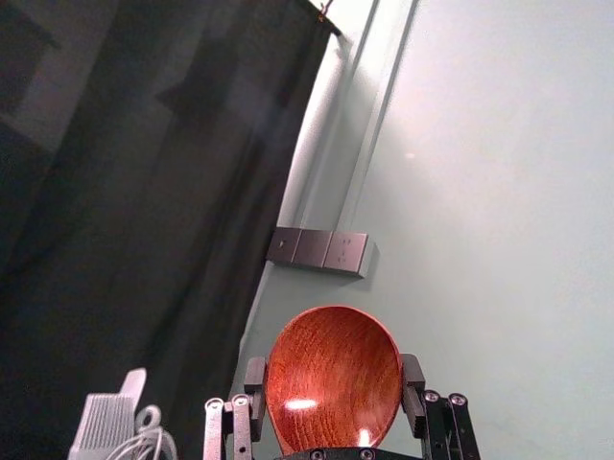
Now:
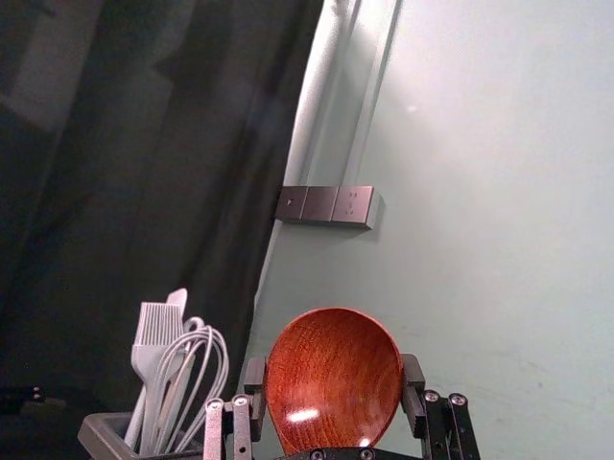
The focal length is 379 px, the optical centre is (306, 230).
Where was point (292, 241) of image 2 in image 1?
[282, 284]
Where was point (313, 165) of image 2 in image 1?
[308, 206]
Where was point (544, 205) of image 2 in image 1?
[542, 267]
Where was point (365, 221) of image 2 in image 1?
[357, 270]
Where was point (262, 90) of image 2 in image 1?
[261, 129]
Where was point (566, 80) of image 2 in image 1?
[565, 140]
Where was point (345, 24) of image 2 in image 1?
[347, 67]
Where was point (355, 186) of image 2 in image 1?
[349, 232]
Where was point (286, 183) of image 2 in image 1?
[280, 224]
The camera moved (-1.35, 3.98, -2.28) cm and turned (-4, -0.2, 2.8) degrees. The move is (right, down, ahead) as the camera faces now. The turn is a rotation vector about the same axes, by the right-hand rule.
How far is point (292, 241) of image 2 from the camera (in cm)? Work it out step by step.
Match in image 1: (282, 284)
Lens distortion: small
Without the rotation = (282, 284) rotated by (4, 0.2, -2.8) degrees = (286, 258)
Shift in y = 258 - 241 = 17 px
Pixels from centre = 258 - 230 = 28 px
Depth = (focal length * move down - pixels from centre * move ahead) / shift = (379 * 3.98 - 28 * (-2.28)) / 17 = (1508.42 - (-63.84)) / 17 = 1572.26 / 17 = 92.5 cm
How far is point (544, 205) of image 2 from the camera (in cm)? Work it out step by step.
Match in image 1: (542, 267)
Lens distortion: small
Without the rotation = (542, 267) rotated by (4, 0.2, -2.8) degrees = (544, 229)
Shift in y = 229 - 205 = 24 px
Pixels from centre = 229 - 230 = -1 px
Depth = (focal length * move down - pixels from centre * move ahead) / shift = (379 * 3.98 - (-1) * (-2.28)) / 24 = (1508.42 - 2.28) / 24 = 1506.14 / 24 = 62.8 cm
